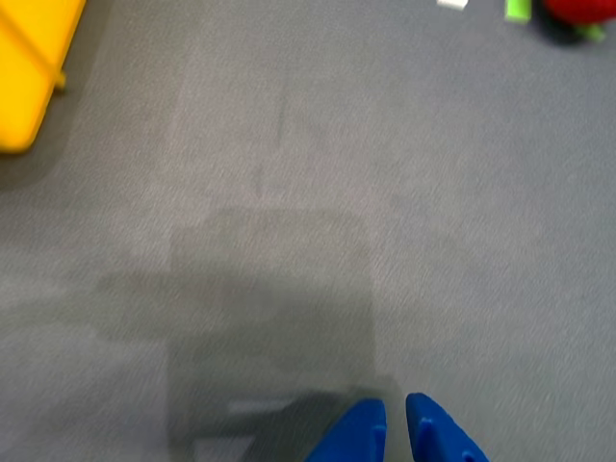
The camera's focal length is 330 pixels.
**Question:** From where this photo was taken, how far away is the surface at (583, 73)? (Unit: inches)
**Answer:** Somewhere near 4.2 in.

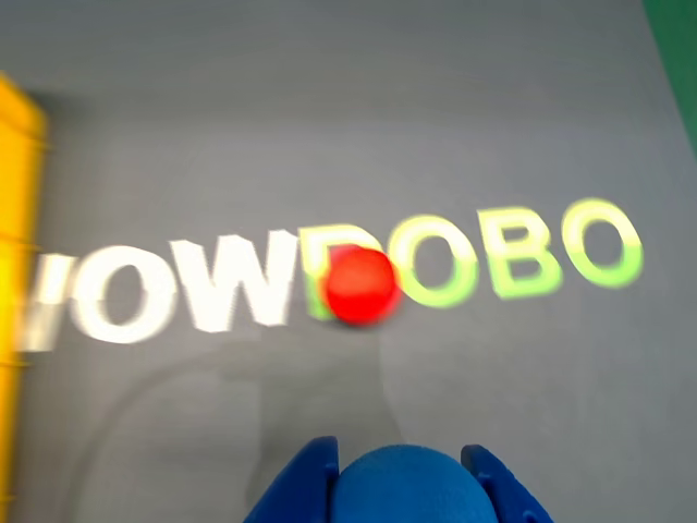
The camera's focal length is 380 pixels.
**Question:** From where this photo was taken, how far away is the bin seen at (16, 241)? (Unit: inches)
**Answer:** Somewhere near 6.4 in.

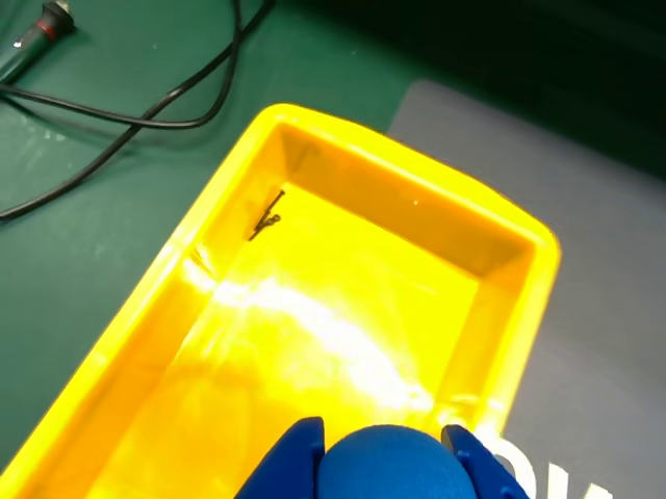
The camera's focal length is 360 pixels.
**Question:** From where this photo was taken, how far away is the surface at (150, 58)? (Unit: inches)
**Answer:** Somewhere near 8.4 in.

